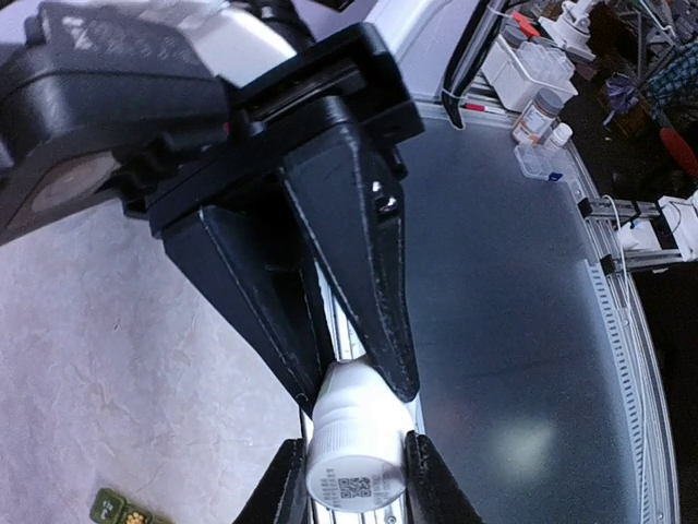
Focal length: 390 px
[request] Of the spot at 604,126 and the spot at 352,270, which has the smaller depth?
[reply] spot at 352,270
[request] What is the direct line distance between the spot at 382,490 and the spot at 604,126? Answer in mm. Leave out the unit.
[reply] 3201
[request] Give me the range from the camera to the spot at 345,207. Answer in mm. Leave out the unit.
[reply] 94
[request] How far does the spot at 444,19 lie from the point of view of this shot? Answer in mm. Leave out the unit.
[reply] 490
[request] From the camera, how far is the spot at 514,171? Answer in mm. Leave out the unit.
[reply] 599
